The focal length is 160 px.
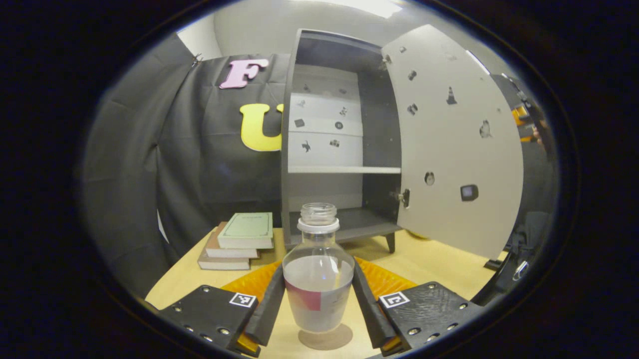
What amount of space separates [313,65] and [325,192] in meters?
0.747

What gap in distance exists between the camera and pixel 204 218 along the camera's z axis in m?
0.671

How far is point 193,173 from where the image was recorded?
2.110 feet

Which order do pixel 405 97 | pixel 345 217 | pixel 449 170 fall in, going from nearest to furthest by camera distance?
pixel 449 170, pixel 405 97, pixel 345 217

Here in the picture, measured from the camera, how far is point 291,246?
362 millimetres

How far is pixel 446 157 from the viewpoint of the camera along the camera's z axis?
0.947ft

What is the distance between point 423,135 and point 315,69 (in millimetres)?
659

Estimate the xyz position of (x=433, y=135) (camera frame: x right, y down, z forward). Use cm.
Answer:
(29.6, -13.8, 31.8)

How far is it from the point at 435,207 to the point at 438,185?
0.063m

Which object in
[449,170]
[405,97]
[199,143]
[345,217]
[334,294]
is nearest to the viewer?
[334,294]

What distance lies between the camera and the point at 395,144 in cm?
48.2

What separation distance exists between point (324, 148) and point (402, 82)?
0.439m

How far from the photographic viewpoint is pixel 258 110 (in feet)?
2.447

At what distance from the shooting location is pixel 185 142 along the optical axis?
0.614 metres

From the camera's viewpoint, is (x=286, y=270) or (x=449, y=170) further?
(x=449, y=170)

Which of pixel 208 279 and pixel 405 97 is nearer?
pixel 208 279

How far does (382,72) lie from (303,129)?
45.1 cm

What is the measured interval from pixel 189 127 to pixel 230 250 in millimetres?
771

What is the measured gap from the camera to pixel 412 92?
35.1cm

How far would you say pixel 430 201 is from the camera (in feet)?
1.114

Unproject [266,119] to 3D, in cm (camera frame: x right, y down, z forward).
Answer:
(-28.2, -38.2, 76.6)

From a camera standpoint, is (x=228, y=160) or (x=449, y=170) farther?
(x=228, y=160)

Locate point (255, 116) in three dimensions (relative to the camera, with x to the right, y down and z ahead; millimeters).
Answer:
(-340, -402, 740)
